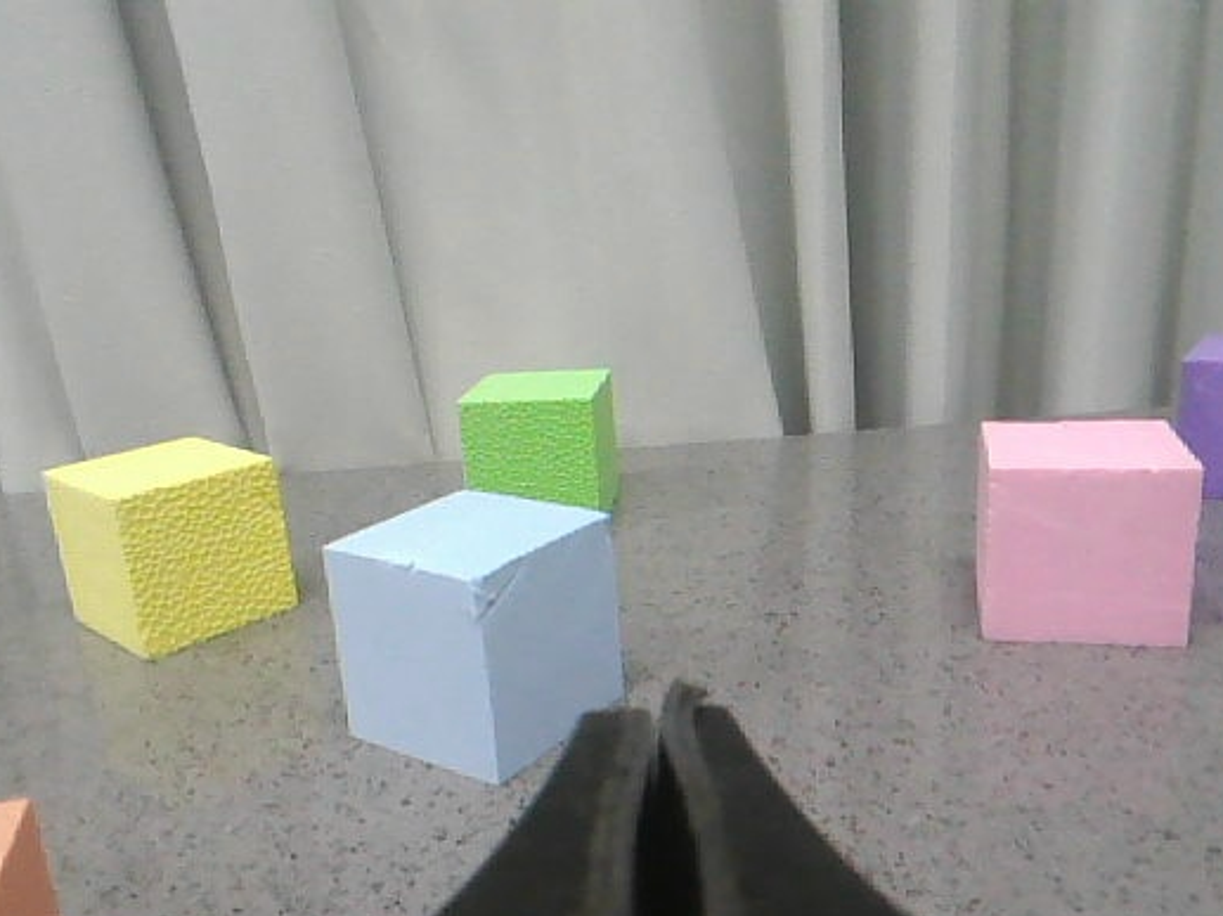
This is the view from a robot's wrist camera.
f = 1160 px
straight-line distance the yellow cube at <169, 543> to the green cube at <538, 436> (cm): 16.1
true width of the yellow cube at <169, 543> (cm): 8.6
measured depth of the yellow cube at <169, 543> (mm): 409
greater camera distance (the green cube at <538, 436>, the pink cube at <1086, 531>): green cube
